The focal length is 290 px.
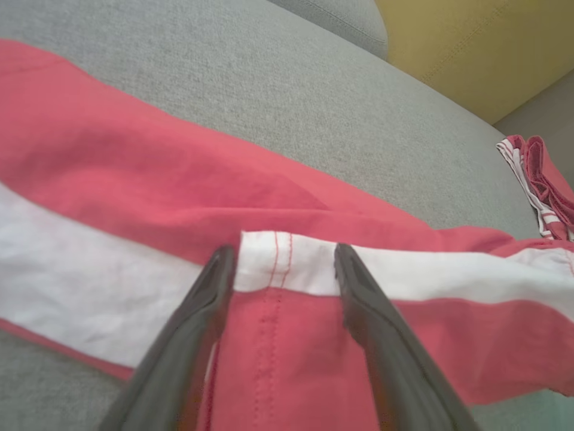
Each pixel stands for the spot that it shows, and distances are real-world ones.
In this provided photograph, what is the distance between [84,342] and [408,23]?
2.368ft

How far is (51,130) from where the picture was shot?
8.4cm

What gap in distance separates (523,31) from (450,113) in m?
0.290

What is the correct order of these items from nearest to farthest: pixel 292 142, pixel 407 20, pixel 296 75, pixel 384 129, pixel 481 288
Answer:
pixel 481 288 < pixel 292 142 < pixel 296 75 < pixel 384 129 < pixel 407 20

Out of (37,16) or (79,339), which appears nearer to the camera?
(79,339)

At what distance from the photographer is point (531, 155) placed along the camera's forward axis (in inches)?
15.07

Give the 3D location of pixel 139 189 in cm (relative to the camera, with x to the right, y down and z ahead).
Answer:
(-4.9, -0.9, 9.6)

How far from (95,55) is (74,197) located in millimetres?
90

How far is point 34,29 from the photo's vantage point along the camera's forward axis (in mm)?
126

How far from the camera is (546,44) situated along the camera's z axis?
20.10 inches

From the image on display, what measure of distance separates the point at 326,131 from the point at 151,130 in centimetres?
12.4

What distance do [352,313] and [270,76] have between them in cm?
16.7

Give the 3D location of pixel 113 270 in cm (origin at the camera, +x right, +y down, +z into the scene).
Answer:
(-5.3, 1.7, 8.7)

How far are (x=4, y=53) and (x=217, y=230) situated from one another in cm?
9.3

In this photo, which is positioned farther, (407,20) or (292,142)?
(407,20)

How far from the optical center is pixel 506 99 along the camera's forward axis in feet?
2.047

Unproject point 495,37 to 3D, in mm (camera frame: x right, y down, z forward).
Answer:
(355, -303, 497)

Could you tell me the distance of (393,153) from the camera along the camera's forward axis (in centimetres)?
22.8

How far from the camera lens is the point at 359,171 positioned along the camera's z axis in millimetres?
194

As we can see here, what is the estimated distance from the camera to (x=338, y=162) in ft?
0.612

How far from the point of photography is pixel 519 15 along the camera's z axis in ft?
1.527

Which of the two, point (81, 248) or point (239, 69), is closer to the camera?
point (81, 248)

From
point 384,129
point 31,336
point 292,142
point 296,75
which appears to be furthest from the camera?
point 384,129
